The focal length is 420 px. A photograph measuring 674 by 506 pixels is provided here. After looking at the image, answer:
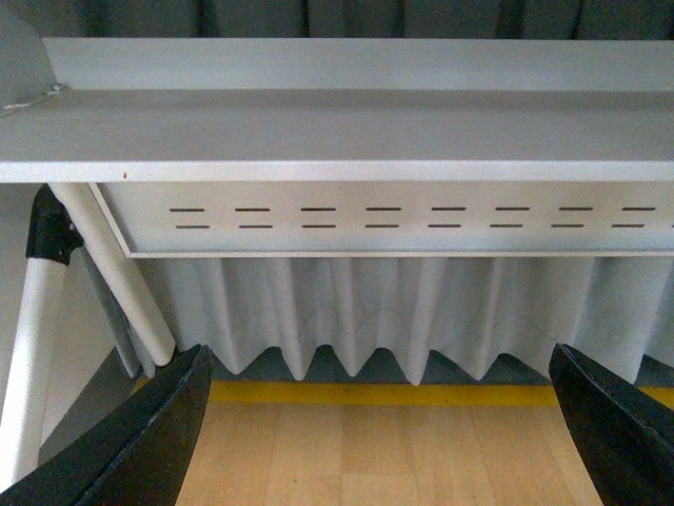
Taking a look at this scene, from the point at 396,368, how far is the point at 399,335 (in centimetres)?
14.5

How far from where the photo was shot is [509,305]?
725 mm

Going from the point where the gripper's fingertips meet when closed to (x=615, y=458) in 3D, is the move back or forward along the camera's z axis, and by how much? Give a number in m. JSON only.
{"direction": "back", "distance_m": 0.024}

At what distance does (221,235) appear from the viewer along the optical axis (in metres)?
0.570

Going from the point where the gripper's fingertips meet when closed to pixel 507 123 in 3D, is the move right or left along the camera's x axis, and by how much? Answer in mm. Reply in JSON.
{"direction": "right", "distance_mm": 170}

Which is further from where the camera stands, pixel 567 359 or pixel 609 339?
pixel 609 339

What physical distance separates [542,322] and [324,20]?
56.8cm

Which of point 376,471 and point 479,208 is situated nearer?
point 479,208

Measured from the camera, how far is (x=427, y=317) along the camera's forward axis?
68.8 centimetres

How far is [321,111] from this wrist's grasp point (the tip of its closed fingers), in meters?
0.407

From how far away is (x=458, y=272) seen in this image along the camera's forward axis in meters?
0.705

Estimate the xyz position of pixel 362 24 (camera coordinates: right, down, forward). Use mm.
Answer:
(33, -297, 530)

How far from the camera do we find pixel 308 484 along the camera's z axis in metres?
0.684

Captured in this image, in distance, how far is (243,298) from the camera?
0.731 metres

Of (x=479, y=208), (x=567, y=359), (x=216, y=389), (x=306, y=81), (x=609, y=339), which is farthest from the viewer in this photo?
(x=216, y=389)

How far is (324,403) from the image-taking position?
830 mm

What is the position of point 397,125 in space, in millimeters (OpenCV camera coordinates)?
(63, -137, 433)

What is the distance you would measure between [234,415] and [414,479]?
1.150 feet

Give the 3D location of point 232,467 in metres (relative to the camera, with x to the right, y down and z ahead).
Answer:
(-0.178, 0.355, 0.712)

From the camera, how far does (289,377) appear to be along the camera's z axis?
2.848ft

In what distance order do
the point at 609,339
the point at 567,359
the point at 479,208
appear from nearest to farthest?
the point at 567,359 → the point at 479,208 → the point at 609,339

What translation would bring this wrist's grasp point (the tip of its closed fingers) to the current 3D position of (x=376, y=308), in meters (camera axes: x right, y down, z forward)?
(0.060, 0.063, 0.625)

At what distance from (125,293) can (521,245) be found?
0.558m

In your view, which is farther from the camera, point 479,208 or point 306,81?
point 479,208

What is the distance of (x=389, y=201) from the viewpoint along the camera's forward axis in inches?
21.13

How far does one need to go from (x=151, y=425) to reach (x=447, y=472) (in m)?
0.740
